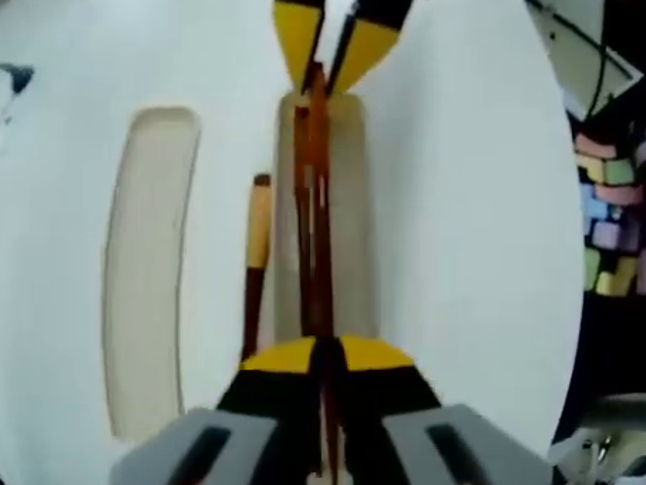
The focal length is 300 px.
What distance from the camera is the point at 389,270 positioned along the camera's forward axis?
16.7 cm

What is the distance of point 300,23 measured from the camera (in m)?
0.10

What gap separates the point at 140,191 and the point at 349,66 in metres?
0.15

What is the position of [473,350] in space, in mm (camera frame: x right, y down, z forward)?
(94, 71, 163)

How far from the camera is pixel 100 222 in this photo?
0.16 meters

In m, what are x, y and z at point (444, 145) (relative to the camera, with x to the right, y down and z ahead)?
(0.083, -0.064, 0.183)

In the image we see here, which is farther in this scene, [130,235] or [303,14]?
[130,235]

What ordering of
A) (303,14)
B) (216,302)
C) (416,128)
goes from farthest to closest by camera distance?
(416,128) > (216,302) > (303,14)

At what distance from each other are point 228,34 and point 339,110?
0.388 ft

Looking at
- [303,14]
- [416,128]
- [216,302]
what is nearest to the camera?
[303,14]

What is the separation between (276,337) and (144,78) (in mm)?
211

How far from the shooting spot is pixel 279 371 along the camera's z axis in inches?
3.41

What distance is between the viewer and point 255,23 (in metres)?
0.19

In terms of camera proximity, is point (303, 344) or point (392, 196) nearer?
point (303, 344)

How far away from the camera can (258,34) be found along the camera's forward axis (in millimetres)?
188

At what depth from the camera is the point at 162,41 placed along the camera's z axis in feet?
0.60

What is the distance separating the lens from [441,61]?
0.20 meters

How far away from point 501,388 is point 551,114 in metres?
0.24

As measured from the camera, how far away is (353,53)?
0.11 meters

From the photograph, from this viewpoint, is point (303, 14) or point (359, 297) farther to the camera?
point (359, 297)

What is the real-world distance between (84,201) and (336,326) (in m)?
0.19

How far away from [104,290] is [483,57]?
0.35 metres

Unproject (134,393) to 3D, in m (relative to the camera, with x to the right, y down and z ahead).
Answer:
(-0.118, 0.099, 0.143)
